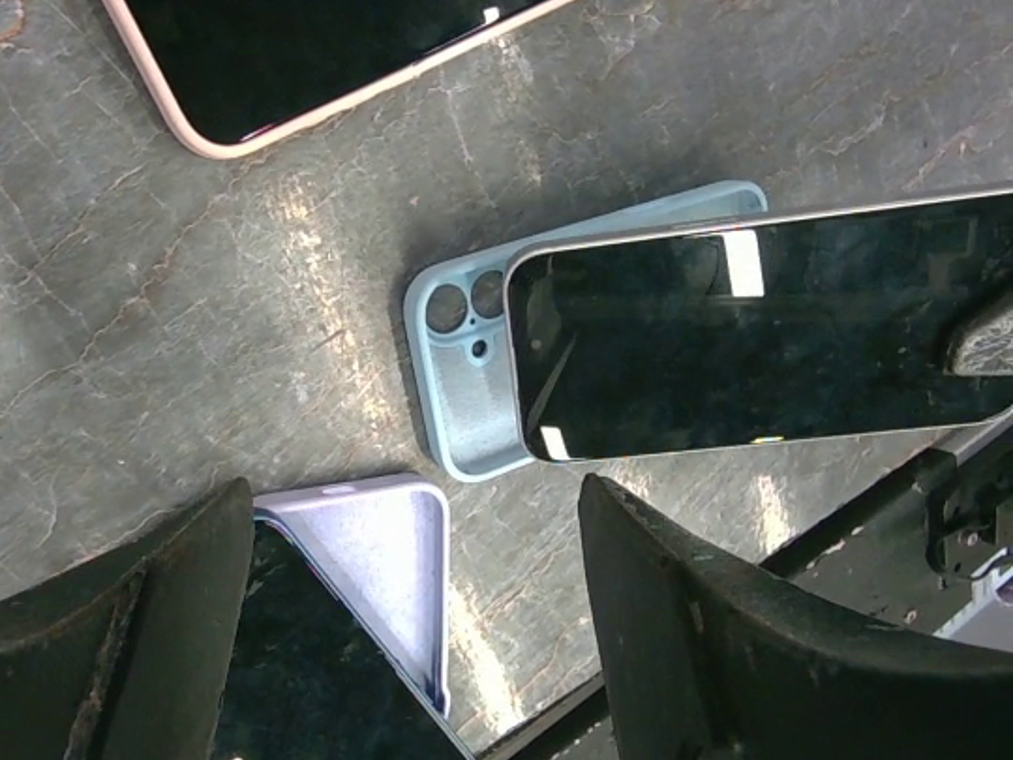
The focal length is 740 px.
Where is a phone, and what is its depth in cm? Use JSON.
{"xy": [751, 344], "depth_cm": 20.6}
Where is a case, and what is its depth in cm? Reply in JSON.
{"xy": [460, 383], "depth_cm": 25.3}
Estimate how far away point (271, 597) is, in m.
0.220
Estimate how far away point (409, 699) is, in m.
0.252
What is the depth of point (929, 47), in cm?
31.3
